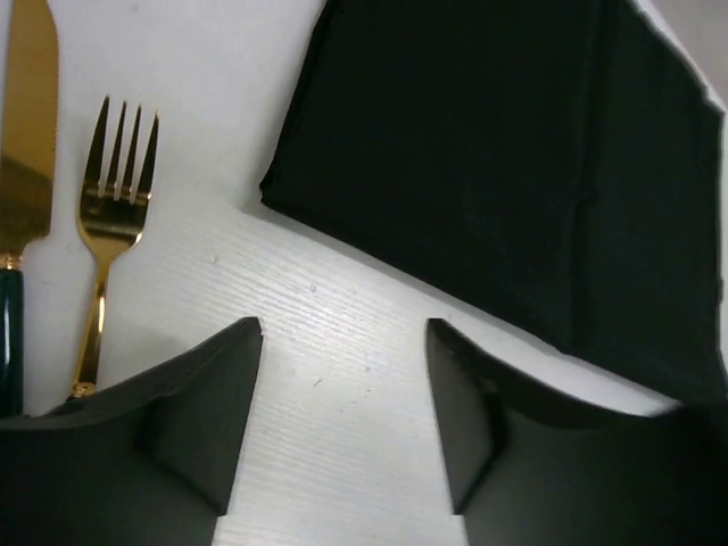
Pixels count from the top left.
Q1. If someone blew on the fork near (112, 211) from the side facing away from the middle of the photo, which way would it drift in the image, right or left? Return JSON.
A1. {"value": "right"}

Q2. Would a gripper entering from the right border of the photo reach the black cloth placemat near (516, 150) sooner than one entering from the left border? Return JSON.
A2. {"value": "yes"}

